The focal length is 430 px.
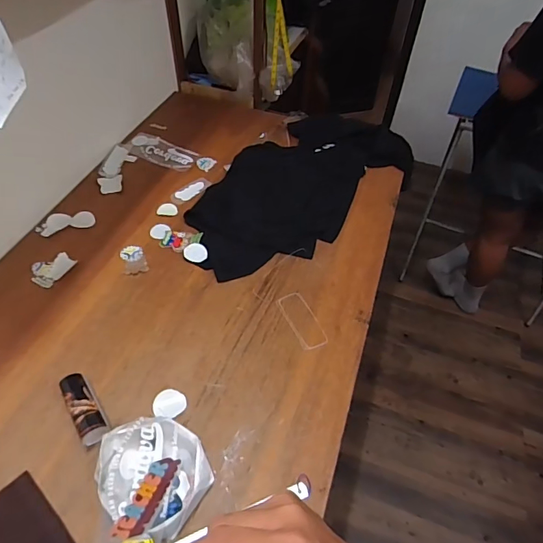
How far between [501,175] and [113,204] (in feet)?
3.98

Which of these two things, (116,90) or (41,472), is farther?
(116,90)

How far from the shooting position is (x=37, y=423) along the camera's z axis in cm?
81.3

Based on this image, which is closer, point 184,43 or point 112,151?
point 112,151

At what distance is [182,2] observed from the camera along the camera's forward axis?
1.52 metres

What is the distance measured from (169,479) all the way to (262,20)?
53.59 inches

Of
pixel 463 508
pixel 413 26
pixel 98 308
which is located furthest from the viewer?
pixel 413 26

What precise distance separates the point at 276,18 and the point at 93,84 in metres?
0.62

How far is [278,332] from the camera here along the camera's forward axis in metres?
0.96

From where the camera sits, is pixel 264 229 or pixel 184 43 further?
pixel 184 43

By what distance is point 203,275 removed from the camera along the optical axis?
105.8 centimetres

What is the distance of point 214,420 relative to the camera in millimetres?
832

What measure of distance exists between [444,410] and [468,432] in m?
0.11

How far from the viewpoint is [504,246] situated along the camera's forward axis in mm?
1679

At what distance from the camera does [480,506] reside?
1497 mm

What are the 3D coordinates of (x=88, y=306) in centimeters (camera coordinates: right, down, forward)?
(-41.9, 8.1, 98.2)

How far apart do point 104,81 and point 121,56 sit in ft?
0.36

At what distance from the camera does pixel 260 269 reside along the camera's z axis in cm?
107.8

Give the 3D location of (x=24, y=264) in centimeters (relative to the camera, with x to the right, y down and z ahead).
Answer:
(-60.5, -1.7, 105.0)

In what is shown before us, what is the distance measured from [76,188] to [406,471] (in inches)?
57.26

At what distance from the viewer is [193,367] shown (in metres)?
0.89

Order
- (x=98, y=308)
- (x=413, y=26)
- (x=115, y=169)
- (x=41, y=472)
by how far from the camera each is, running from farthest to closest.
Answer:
(x=413, y=26) > (x=115, y=169) > (x=98, y=308) > (x=41, y=472)

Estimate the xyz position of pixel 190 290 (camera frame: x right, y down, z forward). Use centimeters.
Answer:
(-19.3, 4.4, 102.5)
